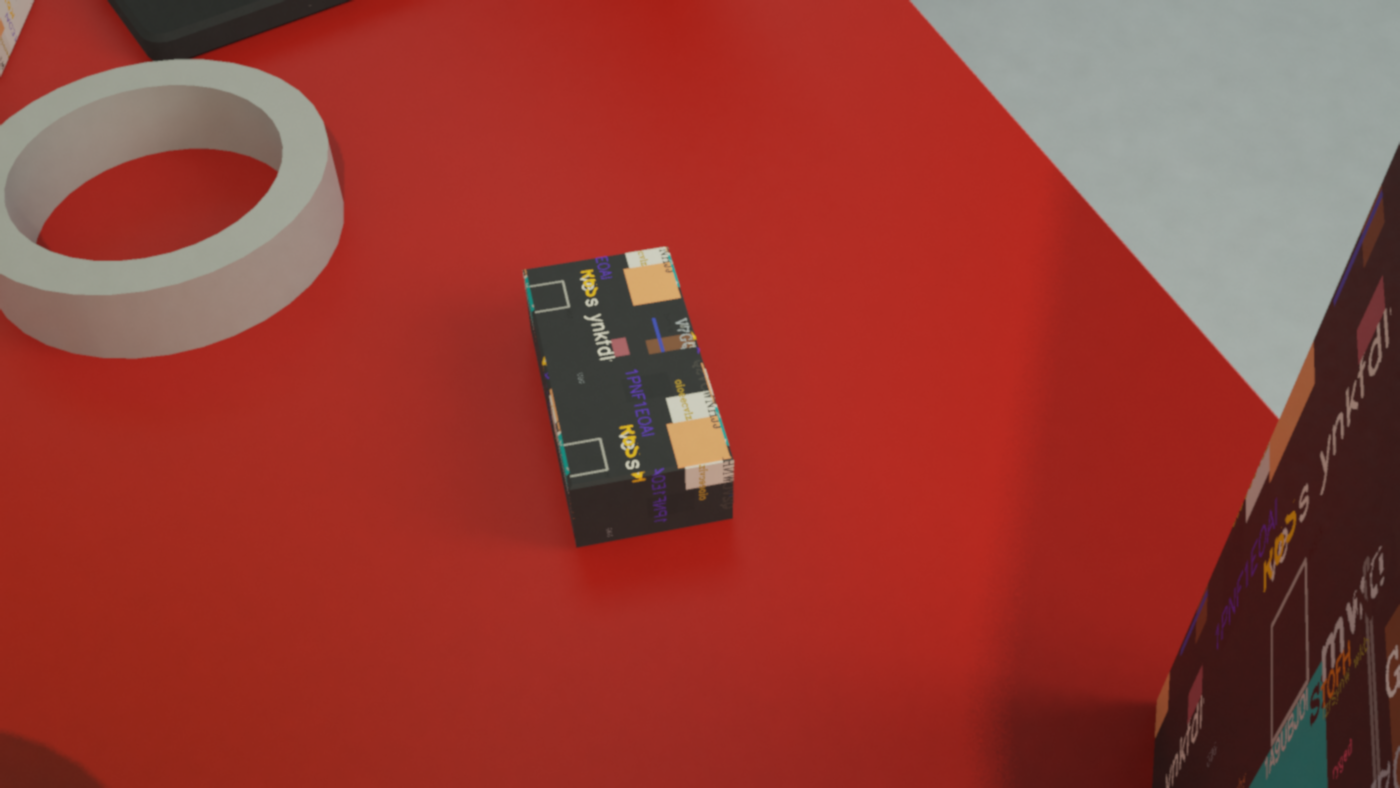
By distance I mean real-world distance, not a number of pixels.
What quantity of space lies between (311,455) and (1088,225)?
228mm

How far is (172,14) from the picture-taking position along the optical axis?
48.8 centimetres

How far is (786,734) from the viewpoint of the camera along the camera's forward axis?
32.6cm

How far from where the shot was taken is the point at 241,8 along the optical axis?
0.491 meters

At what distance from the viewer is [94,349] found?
1.315 feet

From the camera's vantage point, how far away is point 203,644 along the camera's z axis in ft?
1.125

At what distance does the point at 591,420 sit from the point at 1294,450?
16.6 cm

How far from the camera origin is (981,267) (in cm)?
42.3

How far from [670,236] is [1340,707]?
27.2cm

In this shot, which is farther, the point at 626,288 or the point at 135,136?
the point at 135,136

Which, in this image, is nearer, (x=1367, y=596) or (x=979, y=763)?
(x=1367, y=596)

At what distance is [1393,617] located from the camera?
176 millimetres

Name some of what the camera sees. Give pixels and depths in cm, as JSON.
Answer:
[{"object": "box", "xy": [628, 397], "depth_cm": 36.0}]

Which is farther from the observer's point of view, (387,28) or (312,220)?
(387,28)

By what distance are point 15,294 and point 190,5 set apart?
141mm

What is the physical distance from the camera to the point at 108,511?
368mm

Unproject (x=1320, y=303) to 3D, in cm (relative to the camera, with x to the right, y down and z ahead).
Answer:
(72.1, -10.5, 173.4)

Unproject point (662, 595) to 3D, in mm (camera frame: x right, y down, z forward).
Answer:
(-9, 47, 351)
